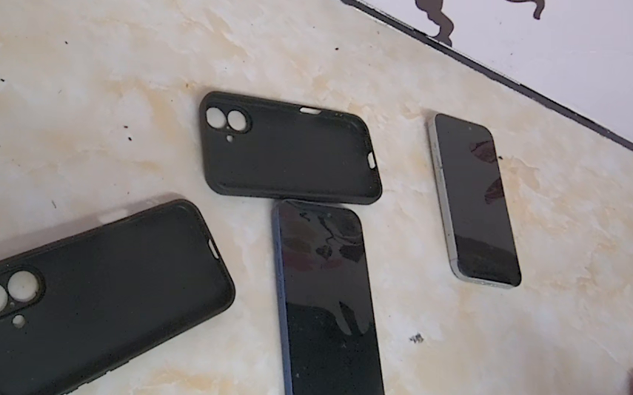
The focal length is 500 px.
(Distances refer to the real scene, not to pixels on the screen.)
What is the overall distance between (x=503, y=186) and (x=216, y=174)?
0.280m

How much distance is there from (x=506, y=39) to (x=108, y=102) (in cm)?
45.0

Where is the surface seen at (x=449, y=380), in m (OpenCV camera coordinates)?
(0.091, 0.126, 0.384)

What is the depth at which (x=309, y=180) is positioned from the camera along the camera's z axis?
384 mm

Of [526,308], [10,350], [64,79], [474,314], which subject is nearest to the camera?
[10,350]

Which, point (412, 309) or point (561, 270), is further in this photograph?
point (561, 270)

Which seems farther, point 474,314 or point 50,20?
point 474,314

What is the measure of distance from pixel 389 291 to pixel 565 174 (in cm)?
28.5

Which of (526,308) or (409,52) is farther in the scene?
(409,52)

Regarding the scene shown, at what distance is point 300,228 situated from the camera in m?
0.355

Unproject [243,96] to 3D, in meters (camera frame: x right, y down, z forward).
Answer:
(-0.057, -0.070, 0.375)

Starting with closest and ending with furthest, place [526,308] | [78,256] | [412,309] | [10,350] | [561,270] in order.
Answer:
[10,350] → [78,256] → [412,309] → [526,308] → [561,270]

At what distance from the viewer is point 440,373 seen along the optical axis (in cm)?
38.4

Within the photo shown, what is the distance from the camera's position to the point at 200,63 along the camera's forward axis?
37.7 centimetres

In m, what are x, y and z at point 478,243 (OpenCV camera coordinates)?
(0.126, 0.038, 0.453)

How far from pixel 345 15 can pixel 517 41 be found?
0.215 m

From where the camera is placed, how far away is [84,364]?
9.45 inches

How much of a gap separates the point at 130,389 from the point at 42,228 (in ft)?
0.330

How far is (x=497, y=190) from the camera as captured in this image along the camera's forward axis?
495 mm

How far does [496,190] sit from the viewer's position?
0.495m

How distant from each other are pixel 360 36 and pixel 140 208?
28.4 cm

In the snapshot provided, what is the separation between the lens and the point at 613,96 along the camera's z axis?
680 mm

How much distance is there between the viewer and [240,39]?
411 millimetres
